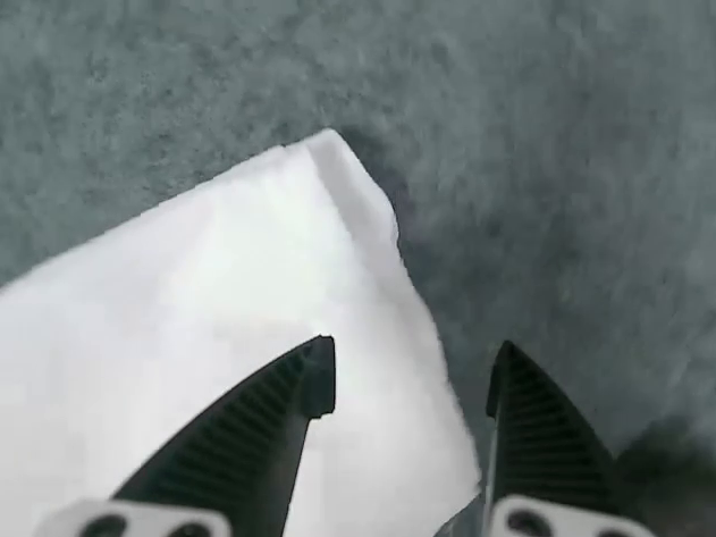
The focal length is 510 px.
Prompt: At what distance from the camera does the spot at [285, 110] appear?
Response: Around 0.193 m.

Prompt: For this photo, is the spot at [407, 270] or the spot at [308, 354] closer to the camera?
Response: The spot at [308, 354] is closer to the camera.

Prompt: In this picture, how far from the camera is the spot at [89, 173]?
Response: I'd estimate 0.183 m.

